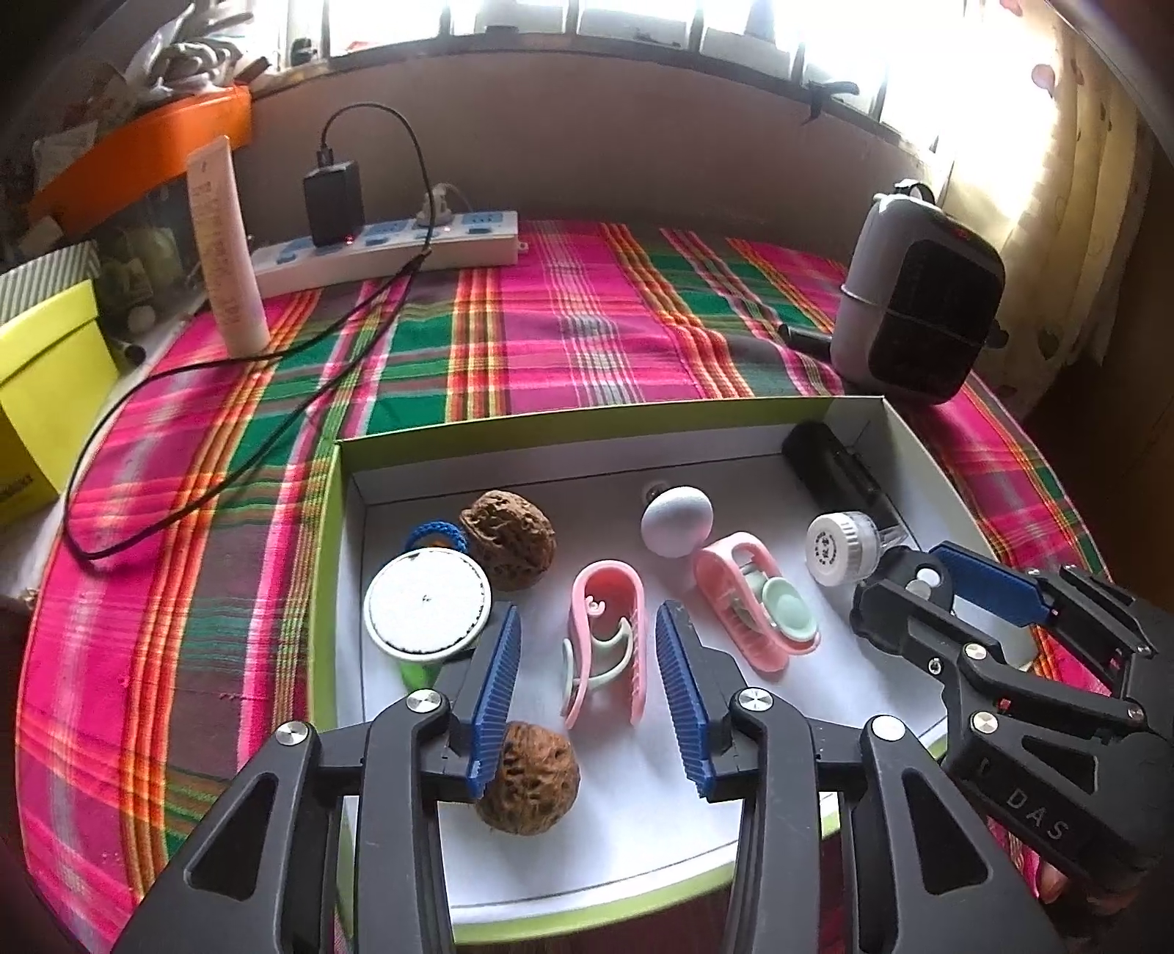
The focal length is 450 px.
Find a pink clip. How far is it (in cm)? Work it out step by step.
Pixel: (609, 591)
Endpoints: (564, 644), (643, 645)
Apparent span = sqrt((643 - 564)**2 + (645 - 644)**2) = 79 px
Actual span ~ 2.3 cm
Distance from the camera = focal length * actual span / apparent span = 450 * 2.3 / 79 = 13.1 cm
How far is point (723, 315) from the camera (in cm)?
29.1
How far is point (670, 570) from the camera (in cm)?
15.6
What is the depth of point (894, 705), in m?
0.13
